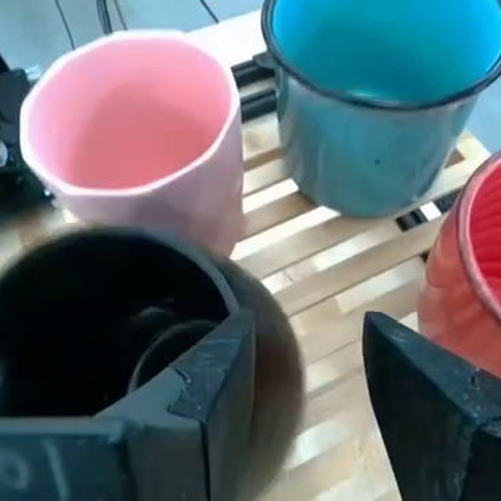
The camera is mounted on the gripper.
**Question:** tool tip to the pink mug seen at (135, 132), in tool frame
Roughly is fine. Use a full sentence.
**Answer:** In gripper coordinates, the offset from the fingertips to the pink mug seen at (135, 132) is 7 cm to the left, 3 cm up and 12 cm forward.

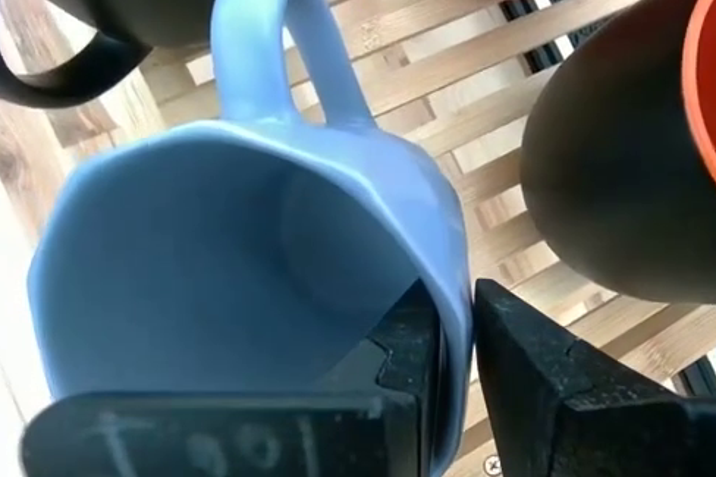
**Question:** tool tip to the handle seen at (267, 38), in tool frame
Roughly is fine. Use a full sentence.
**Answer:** In gripper coordinates, the offset from the fingertips to the handle seen at (267, 38) is 4 cm to the left, 6 cm up and 1 cm back.

